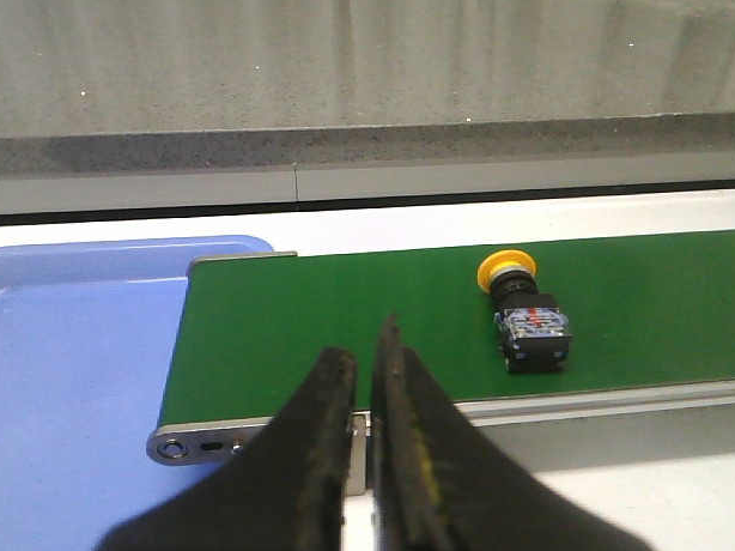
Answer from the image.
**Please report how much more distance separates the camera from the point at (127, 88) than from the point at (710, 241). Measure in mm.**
Approx. 200 mm.

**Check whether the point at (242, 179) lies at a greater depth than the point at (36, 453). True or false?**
True.

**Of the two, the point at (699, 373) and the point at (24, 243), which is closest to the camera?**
The point at (699, 373).

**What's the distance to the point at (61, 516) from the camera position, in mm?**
Approx. 347 mm.

